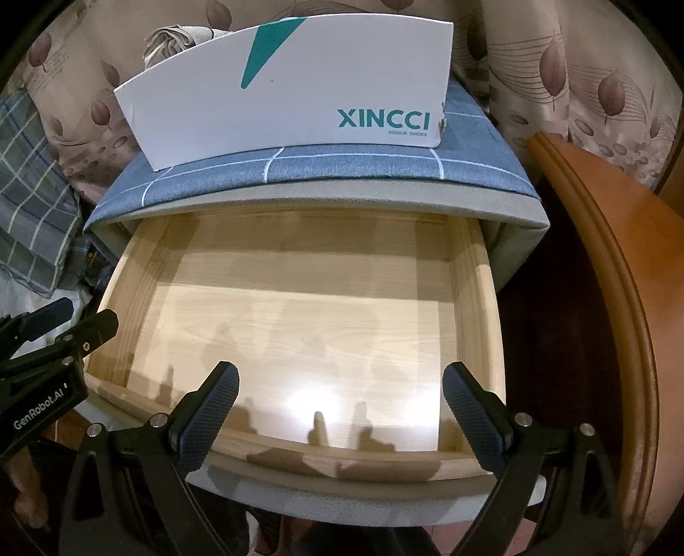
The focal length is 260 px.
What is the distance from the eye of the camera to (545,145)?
0.560 feet

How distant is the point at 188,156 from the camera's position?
0.671ft

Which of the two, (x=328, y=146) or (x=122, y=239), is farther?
(x=122, y=239)

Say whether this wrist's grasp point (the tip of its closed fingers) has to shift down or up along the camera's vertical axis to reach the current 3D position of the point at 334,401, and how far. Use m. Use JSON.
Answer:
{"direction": "down", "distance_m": 0.070}

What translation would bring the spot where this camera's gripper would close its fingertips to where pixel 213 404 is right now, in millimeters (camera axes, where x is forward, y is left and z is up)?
(-48, 47, -5)

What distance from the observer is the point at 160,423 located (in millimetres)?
60

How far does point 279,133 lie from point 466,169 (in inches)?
6.01

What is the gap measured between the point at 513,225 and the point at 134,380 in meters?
0.444

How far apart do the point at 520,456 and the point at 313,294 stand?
0.260 meters

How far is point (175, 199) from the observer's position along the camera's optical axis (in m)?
0.185

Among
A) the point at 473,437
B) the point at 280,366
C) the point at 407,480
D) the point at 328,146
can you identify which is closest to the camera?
the point at 473,437

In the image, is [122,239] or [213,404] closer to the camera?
[213,404]

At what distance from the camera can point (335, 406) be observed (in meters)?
0.232

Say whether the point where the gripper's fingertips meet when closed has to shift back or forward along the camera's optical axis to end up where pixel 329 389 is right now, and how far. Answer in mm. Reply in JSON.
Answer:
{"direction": "forward", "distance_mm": 112}

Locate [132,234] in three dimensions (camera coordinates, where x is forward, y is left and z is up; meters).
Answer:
(0.275, 0.289, 0.076)

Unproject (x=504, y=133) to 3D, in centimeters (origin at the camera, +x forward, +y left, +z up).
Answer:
(29.2, -24.9, 23.8)

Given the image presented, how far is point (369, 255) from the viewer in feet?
1.022

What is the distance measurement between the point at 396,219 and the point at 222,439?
315 mm

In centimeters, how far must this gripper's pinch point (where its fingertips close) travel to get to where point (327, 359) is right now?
13.2

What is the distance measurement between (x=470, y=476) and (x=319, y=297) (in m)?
0.229

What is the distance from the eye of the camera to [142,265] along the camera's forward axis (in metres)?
0.277

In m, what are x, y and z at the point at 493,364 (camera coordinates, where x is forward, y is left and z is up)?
(0.170, -0.115, -0.057)

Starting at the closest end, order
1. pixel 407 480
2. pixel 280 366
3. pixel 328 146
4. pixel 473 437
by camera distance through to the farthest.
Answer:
pixel 473 437 → pixel 407 480 → pixel 328 146 → pixel 280 366

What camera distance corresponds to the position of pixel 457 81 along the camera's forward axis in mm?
314

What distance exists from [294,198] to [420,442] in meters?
0.234

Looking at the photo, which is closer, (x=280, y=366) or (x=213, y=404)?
(x=213, y=404)

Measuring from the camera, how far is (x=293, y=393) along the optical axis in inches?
9.45
